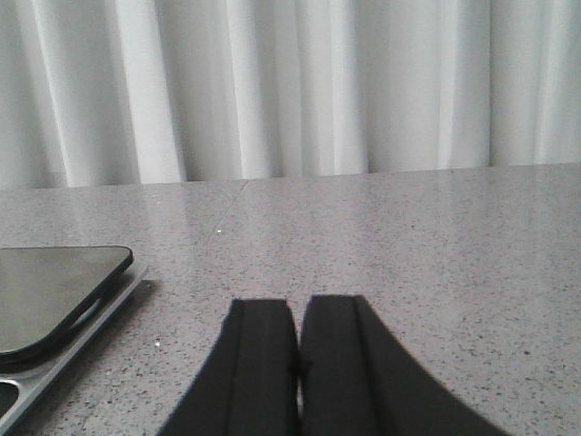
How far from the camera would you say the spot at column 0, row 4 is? Close to 70.4 cm.
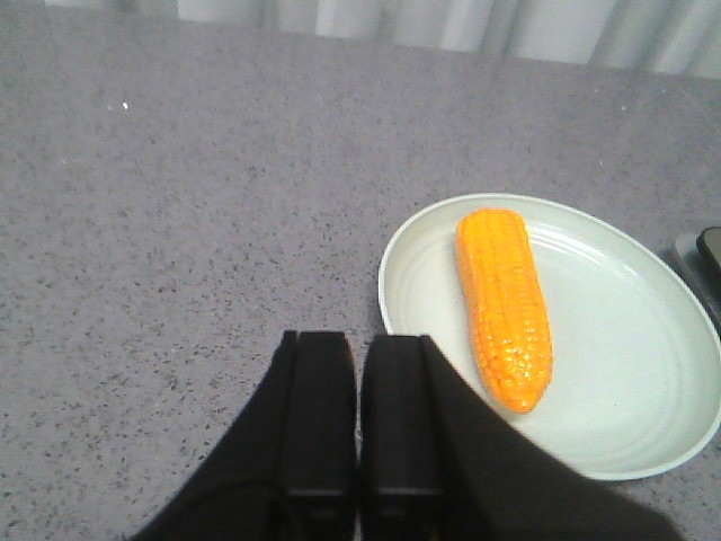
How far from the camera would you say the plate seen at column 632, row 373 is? Close to 32.0 cm.
